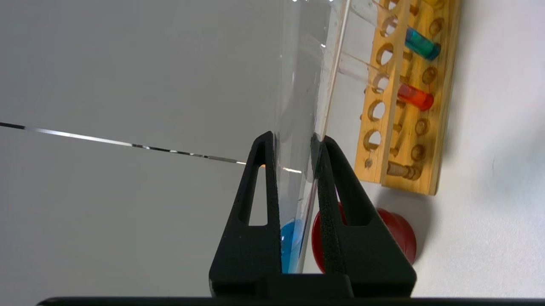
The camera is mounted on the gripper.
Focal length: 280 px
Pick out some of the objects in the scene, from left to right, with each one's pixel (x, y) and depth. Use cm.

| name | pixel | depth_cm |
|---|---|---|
| wooden test tube rack | [400, 146] | 32.6 |
| red cup | [402, 232] | 29.5 |

